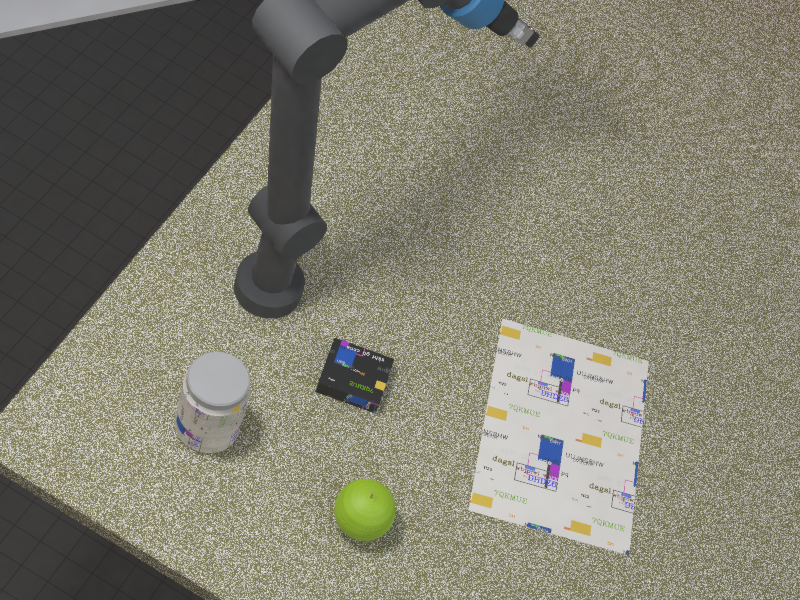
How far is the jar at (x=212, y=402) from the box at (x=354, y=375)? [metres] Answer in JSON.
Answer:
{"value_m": 0.24}
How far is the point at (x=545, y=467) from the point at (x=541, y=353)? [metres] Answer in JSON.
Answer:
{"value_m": 0.17}
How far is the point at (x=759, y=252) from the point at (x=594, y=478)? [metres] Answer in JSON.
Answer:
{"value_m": 0.50}
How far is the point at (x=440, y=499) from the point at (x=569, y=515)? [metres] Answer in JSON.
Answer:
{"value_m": 0.17}
